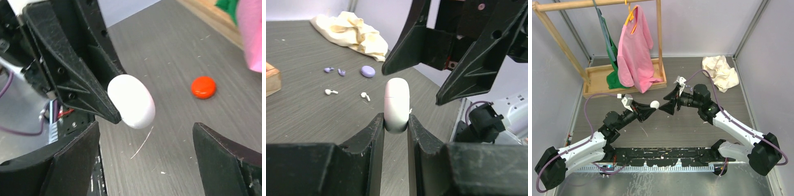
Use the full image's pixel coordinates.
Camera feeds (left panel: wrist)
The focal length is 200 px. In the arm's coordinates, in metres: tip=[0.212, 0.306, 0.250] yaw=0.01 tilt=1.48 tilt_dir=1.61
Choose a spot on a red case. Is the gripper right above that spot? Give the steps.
Red case: pixel (204, 86)
Spot straight below the gripper: (188, 188)
Error right in the image ~ 0.055 m
Error up in the image ~ 0.182 m
Image right, in the arm's axes = (cos(yaw), sin(yaw)) = (cos(0.01), sin(0.01)) = (1.000, 0.010)
Image up, in the arm's axes = (-sin(yaw), cos(yaw)) = (-0.010, 1.000)
Move = error right * image right + error up * image up = 0.055 * (1.000, 0.010) + 0.182 * (-0.010, 1.000) = (0.053, 0.183) m
New position = tip + move = (0.212, 0.306) + (0.053, 0.183) = (0.265, 0.489) m
Distance to move = sqrt(0.053**2 + 0.183**2) = 0.191 m
Lined up (within 0.02 m)? 0.191 >= 0.02, so no
